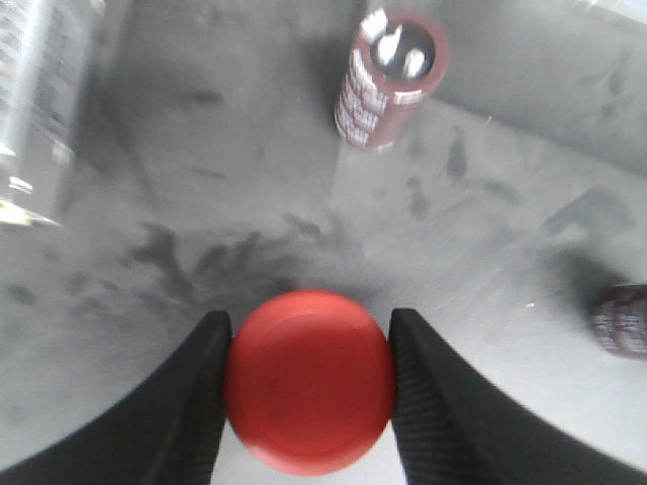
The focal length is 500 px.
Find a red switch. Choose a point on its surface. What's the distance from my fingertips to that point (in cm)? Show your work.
Where the fingertips would meet: pixel (313, 345), depth ≈ 12.0 cm
Red switch: pixel (308, 382), depth ≈ 9.2 cm
Ahead = object depth − fingertip depth = 9.2 − 12.0 = -2.8 cm
Right of the fingertips ≈ -0.1 cm
Down from the fingertips ≈ 0.0 cm
Total distance = √(ahead² + right² + down²) = √((-2.8)² + (-0.1)² + 0.0²) = 2.8 cm
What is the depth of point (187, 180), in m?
0.217
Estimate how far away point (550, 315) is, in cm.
21.4
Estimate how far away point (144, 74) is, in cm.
22.6
